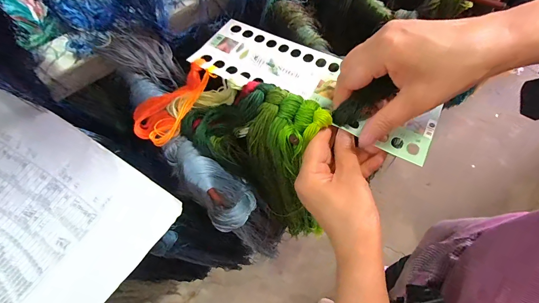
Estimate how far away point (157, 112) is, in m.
0.301
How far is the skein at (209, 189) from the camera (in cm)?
33.6
